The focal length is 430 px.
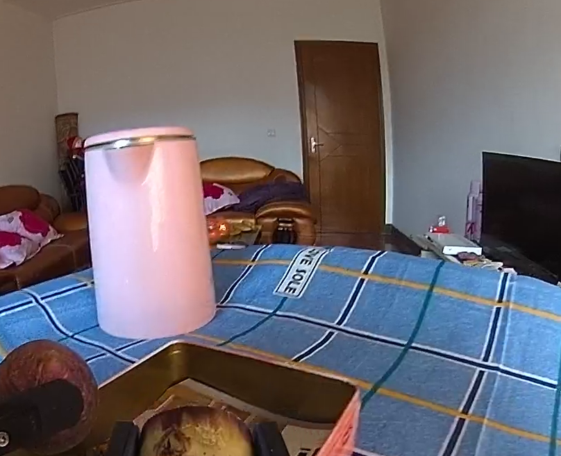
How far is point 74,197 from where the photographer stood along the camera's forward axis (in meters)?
3.938

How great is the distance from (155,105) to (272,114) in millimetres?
1195

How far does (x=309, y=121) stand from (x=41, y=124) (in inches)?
108.18

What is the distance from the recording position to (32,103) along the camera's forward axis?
366.8cm

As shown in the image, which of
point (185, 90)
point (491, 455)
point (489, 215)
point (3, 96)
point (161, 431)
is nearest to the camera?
point (161, 431)

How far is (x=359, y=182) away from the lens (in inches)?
177.77

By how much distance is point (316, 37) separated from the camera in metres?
4.197

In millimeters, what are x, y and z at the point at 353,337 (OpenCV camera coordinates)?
(73, 104, 406)

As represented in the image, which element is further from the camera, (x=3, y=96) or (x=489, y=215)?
(x=3, y=96)

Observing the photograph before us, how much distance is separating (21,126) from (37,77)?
653mm

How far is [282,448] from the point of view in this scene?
0.094 m

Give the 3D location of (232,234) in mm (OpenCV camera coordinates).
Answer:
(-307, 45, 2769)

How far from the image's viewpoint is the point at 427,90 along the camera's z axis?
323.1cm

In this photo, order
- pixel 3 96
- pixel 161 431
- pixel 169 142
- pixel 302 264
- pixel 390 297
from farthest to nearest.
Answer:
pixel 3 96, pixel 302 264, pixel 390 297, pixel 169 142, pixel 161 431

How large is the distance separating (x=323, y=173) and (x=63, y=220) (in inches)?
102.64

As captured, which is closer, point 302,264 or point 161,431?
point 161,431

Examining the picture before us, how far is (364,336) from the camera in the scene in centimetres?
40.6

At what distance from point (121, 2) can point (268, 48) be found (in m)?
1.664

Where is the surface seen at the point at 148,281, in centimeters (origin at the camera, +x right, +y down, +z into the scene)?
(-13.2, 5.2, 41.0)

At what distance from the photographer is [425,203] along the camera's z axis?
11.486 feet

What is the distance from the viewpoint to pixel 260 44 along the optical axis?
13.707 feet

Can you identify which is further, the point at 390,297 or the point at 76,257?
the point at 76,257

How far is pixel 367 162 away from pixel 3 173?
3.559 meters
